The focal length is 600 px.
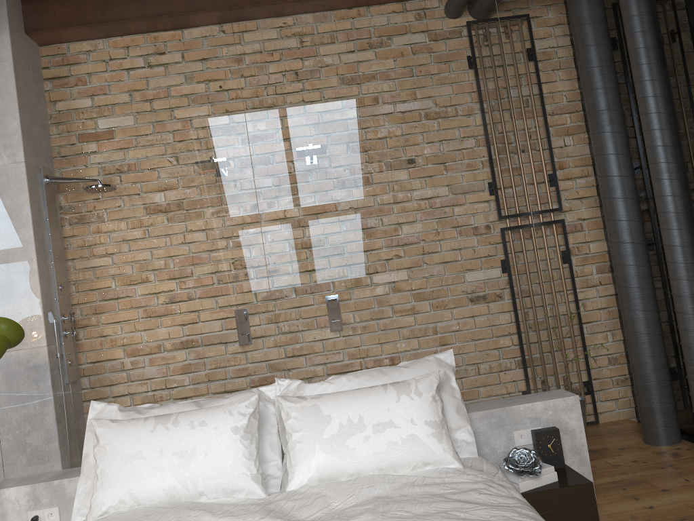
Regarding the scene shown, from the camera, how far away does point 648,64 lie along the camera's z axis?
3.11 meters

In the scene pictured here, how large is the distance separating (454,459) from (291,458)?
25.8 inches

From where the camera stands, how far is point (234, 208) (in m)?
3.08

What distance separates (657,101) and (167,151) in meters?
2.53

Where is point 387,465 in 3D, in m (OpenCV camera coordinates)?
(0.16, 0.82, 2.40)

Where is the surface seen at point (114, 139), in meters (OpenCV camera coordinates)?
(-1.19, -0.62, 3.08)

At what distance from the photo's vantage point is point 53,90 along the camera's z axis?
3078 millimetres

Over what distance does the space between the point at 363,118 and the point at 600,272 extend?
218 centimetres

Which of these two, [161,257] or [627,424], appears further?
[627,424]

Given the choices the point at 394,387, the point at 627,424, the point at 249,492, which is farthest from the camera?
the point at 627,424

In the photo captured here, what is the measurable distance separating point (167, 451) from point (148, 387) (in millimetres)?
668

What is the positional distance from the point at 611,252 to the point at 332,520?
8.28 feet

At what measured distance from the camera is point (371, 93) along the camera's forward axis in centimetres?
315

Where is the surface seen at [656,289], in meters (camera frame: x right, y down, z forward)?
(1.91, 0.18, 3.70)

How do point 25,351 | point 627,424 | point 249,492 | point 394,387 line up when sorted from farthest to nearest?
point 627,424 > point 25,351 > point 394,387 > point 249,492

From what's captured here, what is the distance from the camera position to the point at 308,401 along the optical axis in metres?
2.55

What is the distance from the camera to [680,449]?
339cm

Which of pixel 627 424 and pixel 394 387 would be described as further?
pixel 627 424

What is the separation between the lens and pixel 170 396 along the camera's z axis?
118 inches

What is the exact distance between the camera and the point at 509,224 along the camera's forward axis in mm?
3145

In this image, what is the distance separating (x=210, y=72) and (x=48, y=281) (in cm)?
134

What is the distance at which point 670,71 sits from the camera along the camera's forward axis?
326cm
